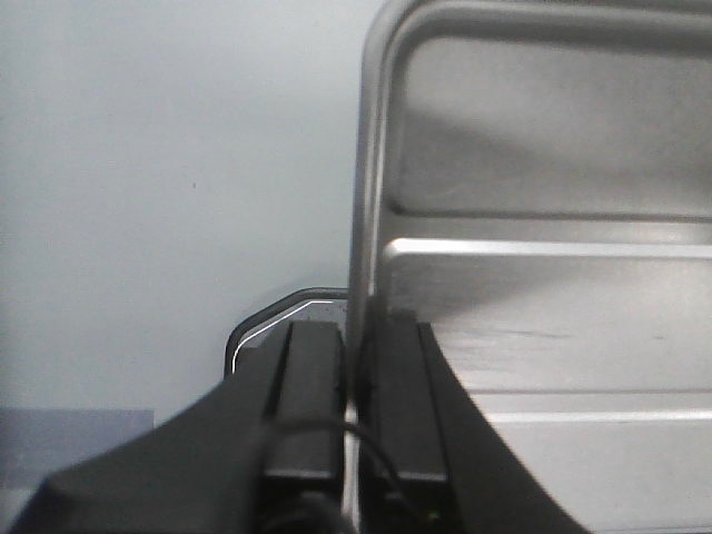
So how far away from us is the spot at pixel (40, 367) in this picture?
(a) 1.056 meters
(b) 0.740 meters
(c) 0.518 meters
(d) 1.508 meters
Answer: (a)
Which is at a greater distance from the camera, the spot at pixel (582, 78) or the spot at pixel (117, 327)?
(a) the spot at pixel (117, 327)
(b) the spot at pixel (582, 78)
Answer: (a)
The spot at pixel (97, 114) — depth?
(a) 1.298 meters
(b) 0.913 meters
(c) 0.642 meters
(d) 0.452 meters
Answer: (b)
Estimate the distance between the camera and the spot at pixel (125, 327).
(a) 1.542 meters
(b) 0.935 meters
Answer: (b)
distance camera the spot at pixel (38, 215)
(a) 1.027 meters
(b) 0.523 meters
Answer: (a)
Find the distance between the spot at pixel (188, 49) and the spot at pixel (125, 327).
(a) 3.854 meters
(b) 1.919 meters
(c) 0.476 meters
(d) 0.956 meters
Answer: (c)
